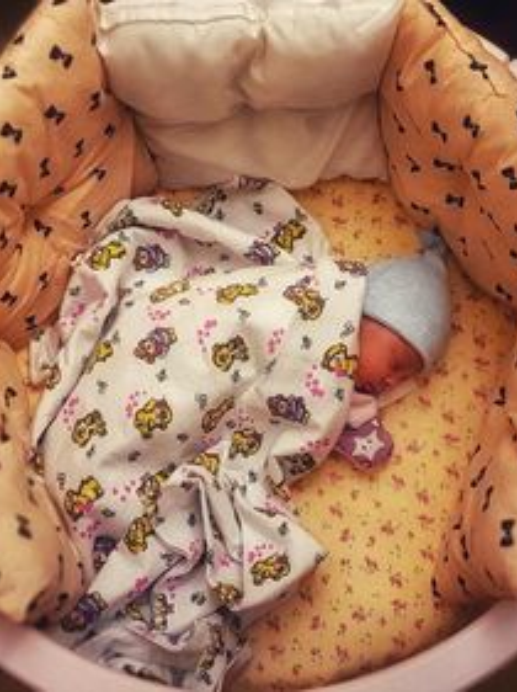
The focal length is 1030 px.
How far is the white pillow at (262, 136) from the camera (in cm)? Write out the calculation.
Edges: (155, 162), (380, 137)
Actual size ≈ 25.8 cm
Size in pixels = √((380 − 155)² + (162 − 137)²) = 226 px
Distance = focal length × actual size ÷ size in pixels = 1030 × 25.8 ÷ 226 = 117.6 cm
